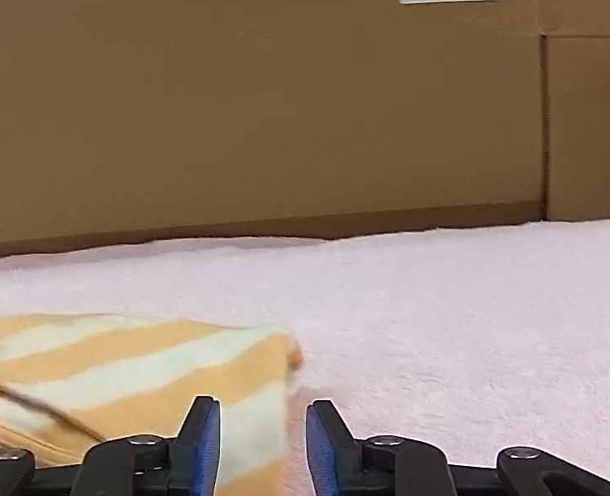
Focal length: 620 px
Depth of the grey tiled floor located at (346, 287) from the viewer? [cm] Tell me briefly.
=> This photo doesn't show any grey tiled floor.
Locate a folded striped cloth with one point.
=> (91, 350)
